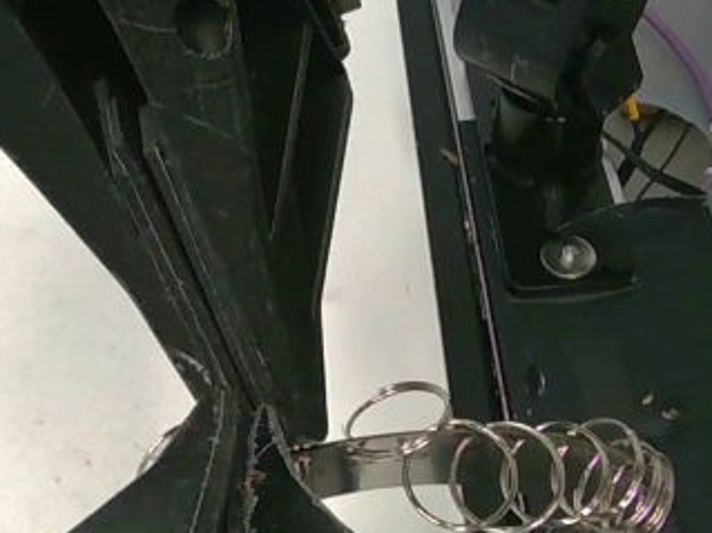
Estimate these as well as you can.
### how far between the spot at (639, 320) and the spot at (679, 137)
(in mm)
142 mm

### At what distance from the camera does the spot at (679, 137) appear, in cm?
56.9 cm

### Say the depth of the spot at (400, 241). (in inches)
20.9 in

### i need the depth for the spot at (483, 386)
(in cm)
47.2 cm

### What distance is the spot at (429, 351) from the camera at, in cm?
48.4 cm

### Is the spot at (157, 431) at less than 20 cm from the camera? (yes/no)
no

